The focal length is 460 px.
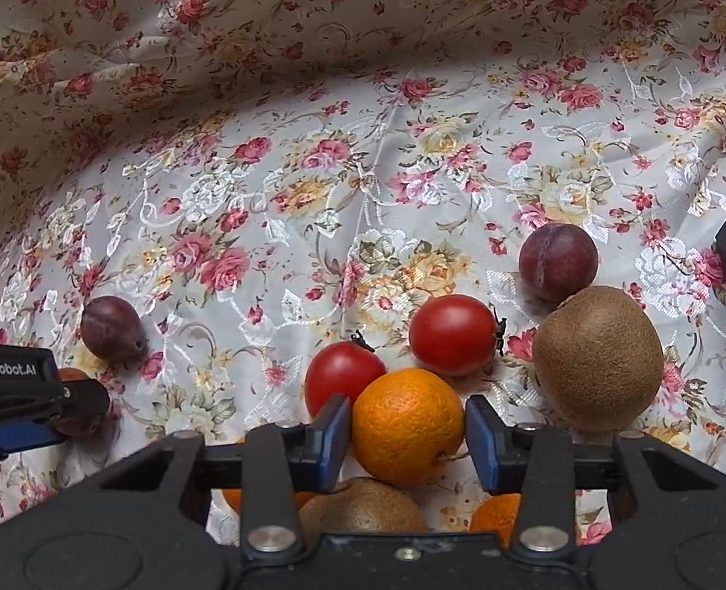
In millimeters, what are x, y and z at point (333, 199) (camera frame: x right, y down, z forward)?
(-17, -53, 252)

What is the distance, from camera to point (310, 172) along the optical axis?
263 mm

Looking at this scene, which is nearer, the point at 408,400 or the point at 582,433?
the point at 408,400

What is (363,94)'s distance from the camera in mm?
289

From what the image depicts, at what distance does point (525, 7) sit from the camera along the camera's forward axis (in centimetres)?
26.1

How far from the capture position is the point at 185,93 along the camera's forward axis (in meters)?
0.323

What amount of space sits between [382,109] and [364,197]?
0.074 metres

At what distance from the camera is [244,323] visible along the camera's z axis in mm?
228

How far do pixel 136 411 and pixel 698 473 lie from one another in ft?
0.784

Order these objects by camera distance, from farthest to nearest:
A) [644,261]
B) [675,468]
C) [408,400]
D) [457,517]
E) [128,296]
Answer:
[128,296] > [644,261] > [457,517] > [408,400] > [675,468]

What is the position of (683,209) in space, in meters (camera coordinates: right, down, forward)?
(0.169, -0.046, 0.202)

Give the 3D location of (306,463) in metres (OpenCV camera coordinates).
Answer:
(-0.012, 0.035, 0.091)

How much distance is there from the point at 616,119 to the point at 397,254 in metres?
0.165

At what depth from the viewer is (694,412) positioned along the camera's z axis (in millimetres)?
161

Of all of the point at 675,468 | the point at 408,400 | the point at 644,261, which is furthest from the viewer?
the point at 644,261

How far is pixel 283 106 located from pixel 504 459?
11.04 inches

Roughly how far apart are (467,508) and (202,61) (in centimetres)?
32.3

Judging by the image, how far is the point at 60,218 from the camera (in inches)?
12.08

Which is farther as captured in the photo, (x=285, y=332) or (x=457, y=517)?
(x=285, y=332)

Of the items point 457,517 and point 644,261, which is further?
point 644,261

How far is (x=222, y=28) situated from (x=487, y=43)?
0.607ft

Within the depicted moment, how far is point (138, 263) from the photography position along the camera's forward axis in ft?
0.858

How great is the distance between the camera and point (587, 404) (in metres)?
0.148
